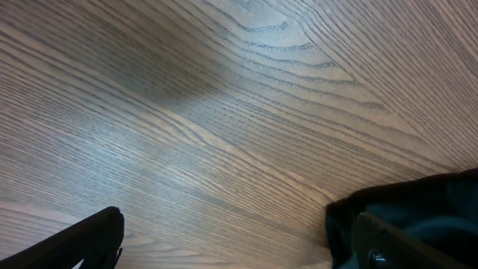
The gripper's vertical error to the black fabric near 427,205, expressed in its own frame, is 149 mm down.
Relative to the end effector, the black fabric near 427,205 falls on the right.
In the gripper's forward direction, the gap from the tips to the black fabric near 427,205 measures 171 mm.
